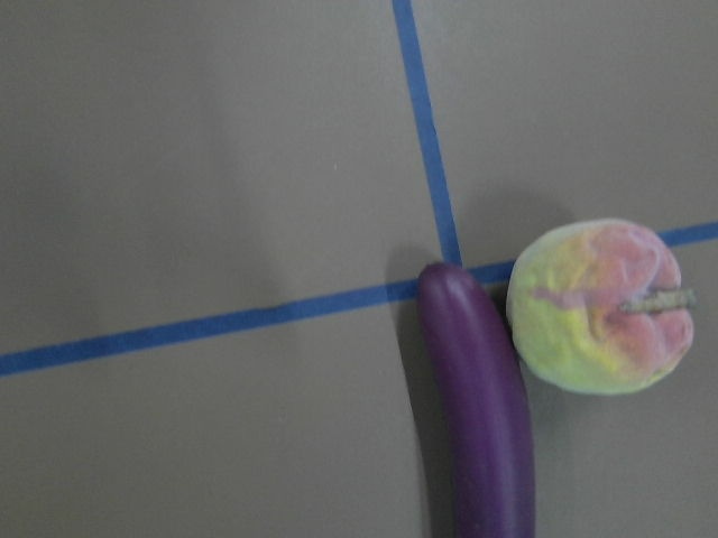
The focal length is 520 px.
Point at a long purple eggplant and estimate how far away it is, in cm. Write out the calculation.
Location: (472, 353)
Endpoints: (443, 407), (525, 393)
Span in pixels = √((525 − 443)² + (407 − 393)²) = 83 px
True span ≈ 3.9 cm
Depth = focal length × true span / span in pixels = 520 × 3.9 / 83 = 24.4 cm
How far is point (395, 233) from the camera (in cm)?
26.8
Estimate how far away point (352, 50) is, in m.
0.265
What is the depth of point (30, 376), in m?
0.240
